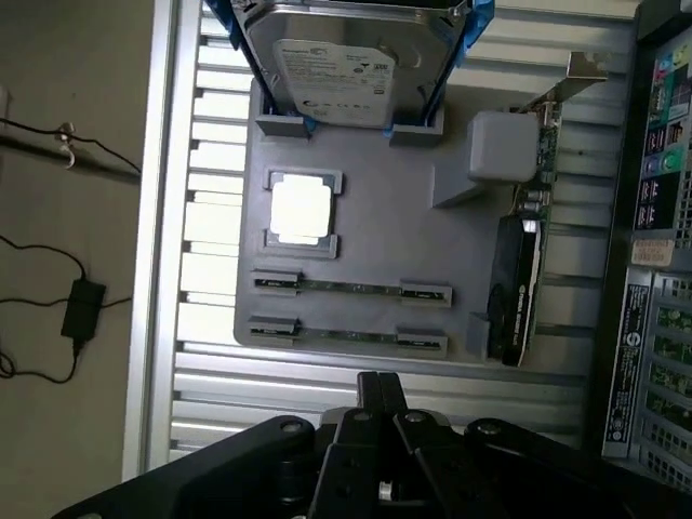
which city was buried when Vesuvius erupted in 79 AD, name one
Pompeii was buried by the eruption of Vesuvius in 79 AD.

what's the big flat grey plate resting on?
It's resting on a silver, ridged metal work surface.

Which is more close to camera, the surface at <481, 142> or the surface at <612, 110>? Reply in plain English.
It's the surface at <481, 142>.

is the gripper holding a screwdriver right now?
No, there's no screwdriver in the gripper.

Now determine: the surface at <32, 254> or the point @ <368, 231>, which is farther from the camera? Reply in plain English.
My answer is the surface at <32, 254>.

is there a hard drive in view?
yes, there is

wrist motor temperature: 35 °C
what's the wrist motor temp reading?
35 °C

